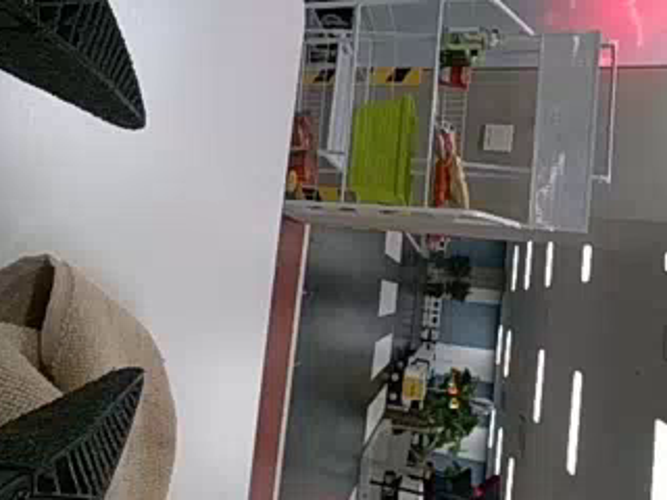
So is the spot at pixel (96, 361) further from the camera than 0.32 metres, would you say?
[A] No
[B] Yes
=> A
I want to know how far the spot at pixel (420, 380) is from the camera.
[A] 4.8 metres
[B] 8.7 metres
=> B
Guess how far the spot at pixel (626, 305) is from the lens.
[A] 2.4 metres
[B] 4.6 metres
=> B
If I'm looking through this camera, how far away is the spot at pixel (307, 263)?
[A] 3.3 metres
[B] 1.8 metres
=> A
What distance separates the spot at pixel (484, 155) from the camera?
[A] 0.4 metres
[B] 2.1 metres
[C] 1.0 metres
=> B
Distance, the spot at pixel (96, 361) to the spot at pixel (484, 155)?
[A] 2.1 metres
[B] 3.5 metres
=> A
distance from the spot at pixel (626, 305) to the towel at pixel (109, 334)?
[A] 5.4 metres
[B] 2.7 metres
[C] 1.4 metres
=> A
